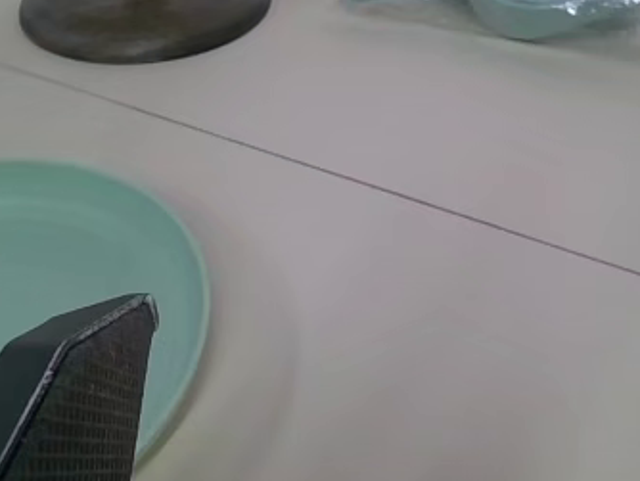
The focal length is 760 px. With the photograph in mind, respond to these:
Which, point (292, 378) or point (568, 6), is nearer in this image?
point (292, 378)

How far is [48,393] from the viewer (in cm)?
6.8

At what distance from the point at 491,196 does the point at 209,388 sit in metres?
0.171

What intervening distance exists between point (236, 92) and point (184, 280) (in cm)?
16.3

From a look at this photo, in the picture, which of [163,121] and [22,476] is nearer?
[22,476]

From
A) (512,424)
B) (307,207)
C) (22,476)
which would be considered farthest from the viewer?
(307,207)

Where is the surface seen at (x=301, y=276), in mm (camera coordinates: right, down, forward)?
(-8, 15, 314)

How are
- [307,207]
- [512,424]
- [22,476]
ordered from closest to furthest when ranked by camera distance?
[22,476], [512,424], [307,207]

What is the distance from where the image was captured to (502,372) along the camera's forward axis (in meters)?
0.280

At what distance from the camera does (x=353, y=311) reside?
0.300 meters

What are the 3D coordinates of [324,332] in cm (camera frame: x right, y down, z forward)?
(0.2, 3.5, 29.0)

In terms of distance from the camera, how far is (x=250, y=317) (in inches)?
11.51

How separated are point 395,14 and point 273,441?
0.321 m

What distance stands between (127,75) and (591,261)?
276 millimetres

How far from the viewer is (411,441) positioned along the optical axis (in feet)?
0.833

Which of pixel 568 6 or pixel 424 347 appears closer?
pixel 424 347

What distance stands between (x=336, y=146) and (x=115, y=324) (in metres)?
0.311

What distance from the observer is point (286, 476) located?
0.794ft

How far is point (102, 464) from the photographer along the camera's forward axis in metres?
0.081

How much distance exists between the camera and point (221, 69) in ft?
1.453

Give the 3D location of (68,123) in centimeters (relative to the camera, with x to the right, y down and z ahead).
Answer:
(-13.4, -6.2, 40.2)

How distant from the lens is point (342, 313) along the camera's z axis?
0.299m

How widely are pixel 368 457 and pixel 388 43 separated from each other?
0.945 ft
